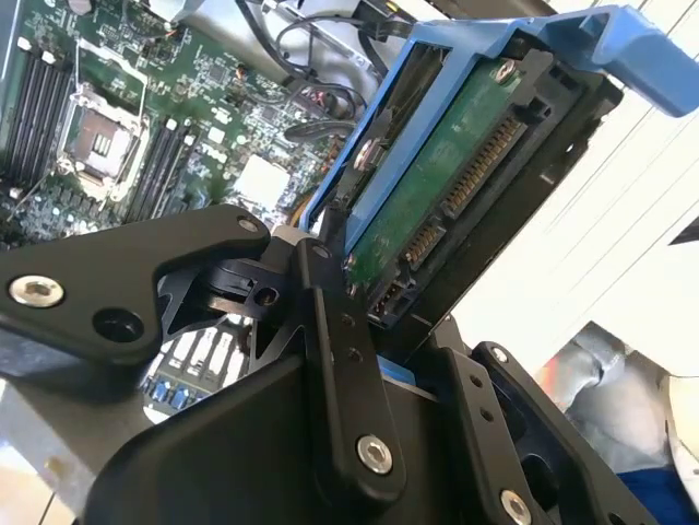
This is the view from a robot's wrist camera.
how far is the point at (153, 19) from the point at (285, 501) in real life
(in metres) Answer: About 0.462 metres.
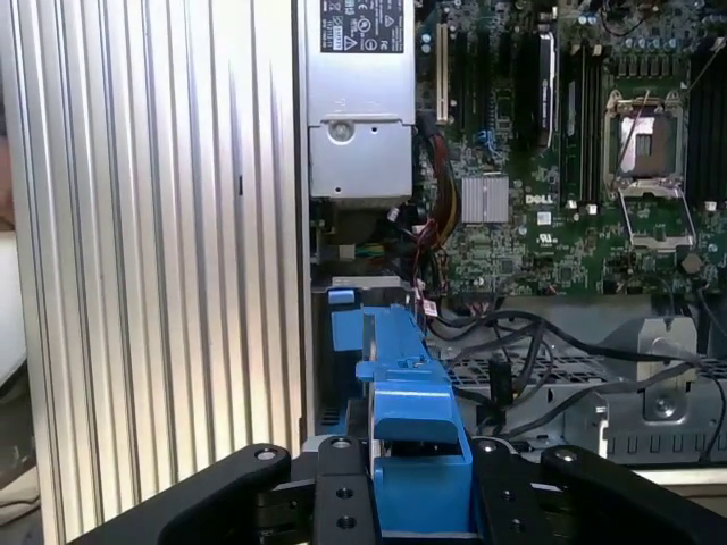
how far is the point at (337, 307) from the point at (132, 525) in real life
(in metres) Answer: About 0.217 metres.
